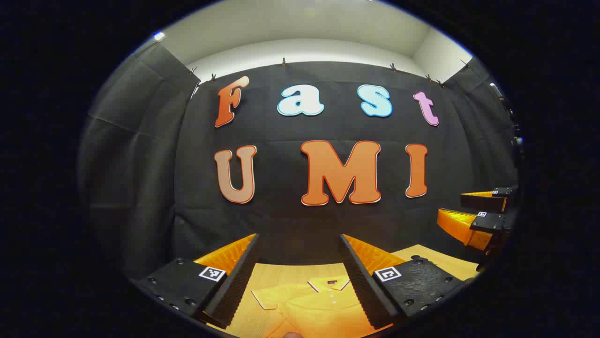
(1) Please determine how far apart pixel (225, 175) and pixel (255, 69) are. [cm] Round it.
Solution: The straight-line distance between pixel (225, 175) and pixel (255, 69) is 79 centimeters.
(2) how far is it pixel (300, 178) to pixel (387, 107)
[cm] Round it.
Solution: A straight line from pixel (300, 178) to pixel (387, 107) would be 66 centimeters long.
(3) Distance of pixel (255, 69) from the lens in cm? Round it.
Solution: The z-distance from the camera to pixel (255, 69) is 74 centimeters.
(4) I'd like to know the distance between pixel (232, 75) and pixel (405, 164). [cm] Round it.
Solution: Measured in 3D, the distance from pixel (232, 75) to pixel (405, 164) is 124 centimeters.
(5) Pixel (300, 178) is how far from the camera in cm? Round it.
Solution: Relative to the camera, pixel (300, 178) sits at a depth of 67 centimeters.
